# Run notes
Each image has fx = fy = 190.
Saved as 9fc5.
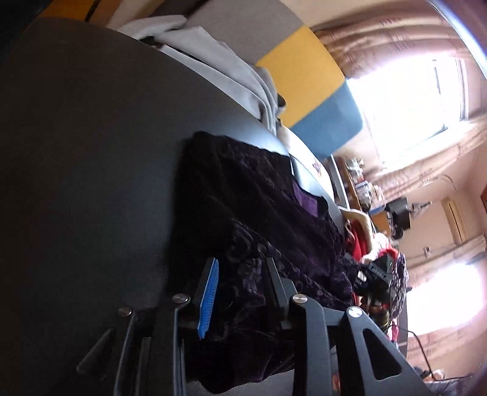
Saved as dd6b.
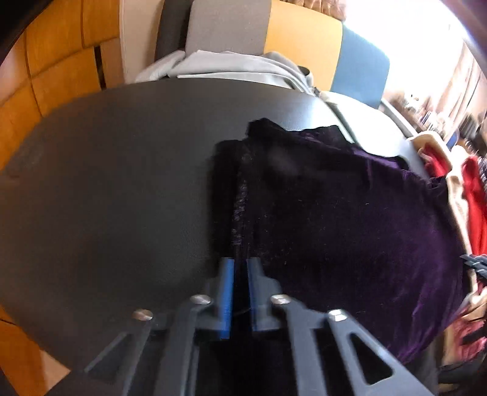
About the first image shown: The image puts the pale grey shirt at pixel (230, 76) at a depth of 49.2 cm.
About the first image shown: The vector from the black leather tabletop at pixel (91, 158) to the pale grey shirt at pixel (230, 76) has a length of 54.5 cm.
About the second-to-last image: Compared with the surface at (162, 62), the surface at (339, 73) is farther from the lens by 44.7 cm.
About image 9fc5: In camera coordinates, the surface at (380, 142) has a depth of 124.4 cm.
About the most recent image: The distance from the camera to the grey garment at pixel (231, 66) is 54.6 cm.
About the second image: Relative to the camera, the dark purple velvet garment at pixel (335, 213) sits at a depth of 16.3 cm.
